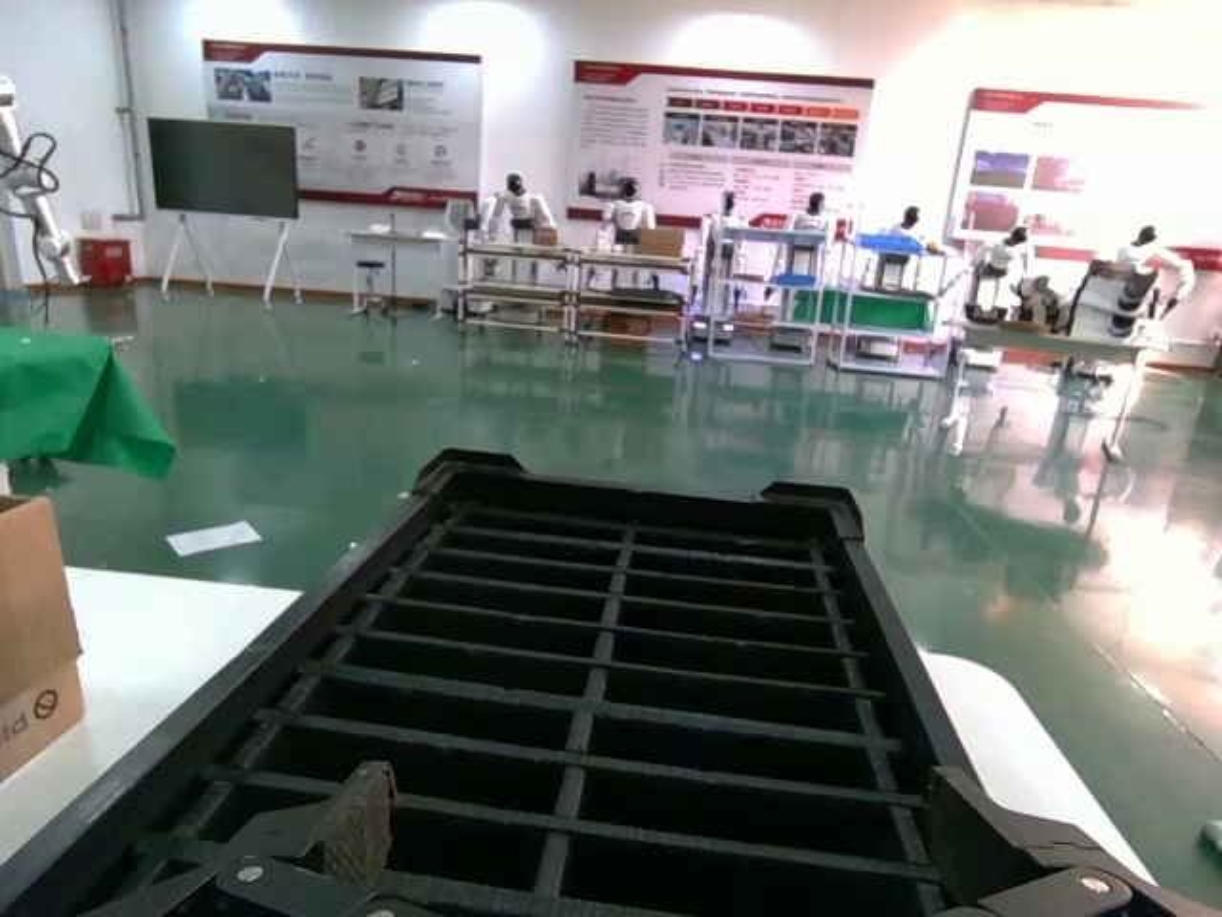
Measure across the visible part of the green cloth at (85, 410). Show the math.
True span ≈ 31.1 cm
Endpoints: (80, 460), (93, 337)
Span in the image = √((93 - 80)² + (460 - 337)²) = 124 px
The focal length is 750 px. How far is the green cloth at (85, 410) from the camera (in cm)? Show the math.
Distance = focal length · true span / span in the image = 750 · 31.1 / 124 = 188.1 cm
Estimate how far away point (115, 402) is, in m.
1.87
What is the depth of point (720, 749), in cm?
37.3
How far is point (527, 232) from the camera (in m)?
7.19
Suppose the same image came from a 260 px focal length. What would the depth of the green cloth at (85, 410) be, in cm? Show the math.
Distance = focal length · true span / span in the image = 260 · 31.1 / 124 = 65.2 cm
